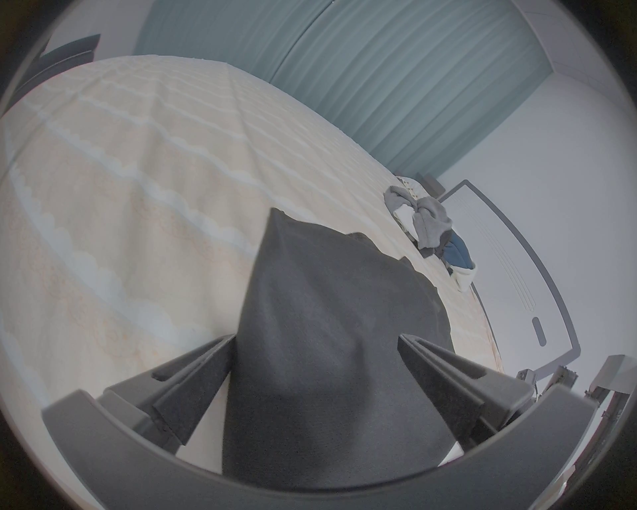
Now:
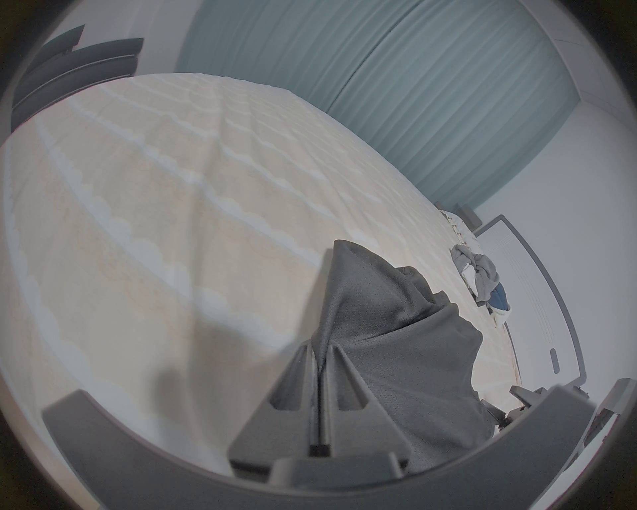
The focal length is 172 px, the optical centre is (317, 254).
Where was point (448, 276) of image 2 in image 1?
[353, 200]
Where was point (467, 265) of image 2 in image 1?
[403, 205]
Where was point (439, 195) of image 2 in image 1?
[397, 163]
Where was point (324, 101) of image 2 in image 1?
[268, 71]
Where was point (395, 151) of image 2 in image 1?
[345, 117]
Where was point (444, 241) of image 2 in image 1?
[378, 186]
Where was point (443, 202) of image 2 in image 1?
[403, 171]
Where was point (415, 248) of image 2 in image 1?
[276, 152]
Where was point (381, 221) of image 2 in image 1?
[212, 120]
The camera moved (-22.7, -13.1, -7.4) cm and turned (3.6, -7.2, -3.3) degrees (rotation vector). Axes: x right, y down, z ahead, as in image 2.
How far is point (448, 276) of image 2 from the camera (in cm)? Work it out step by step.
Match in image 1: (353, 200)
Lens distortion: too large to triangulate
Depth by eye: about 37.7 cm
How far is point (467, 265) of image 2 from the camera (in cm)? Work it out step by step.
Match in image 1: (403, 205)
Lens distortion: too large to triangulate
Depth by eye: about 48.5 cm
